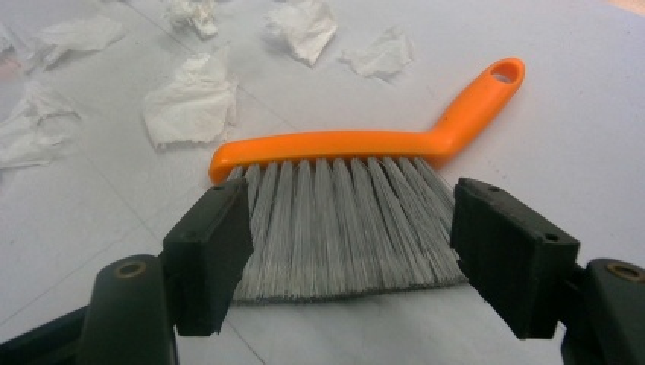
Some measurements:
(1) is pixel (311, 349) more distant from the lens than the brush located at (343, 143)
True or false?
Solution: false
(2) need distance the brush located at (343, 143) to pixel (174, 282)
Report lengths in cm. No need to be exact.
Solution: 11 cm
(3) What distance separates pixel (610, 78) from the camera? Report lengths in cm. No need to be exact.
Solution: 23 cm
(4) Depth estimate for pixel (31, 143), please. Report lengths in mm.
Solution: 172 mm
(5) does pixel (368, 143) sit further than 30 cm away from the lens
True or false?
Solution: false
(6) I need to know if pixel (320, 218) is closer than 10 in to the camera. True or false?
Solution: true
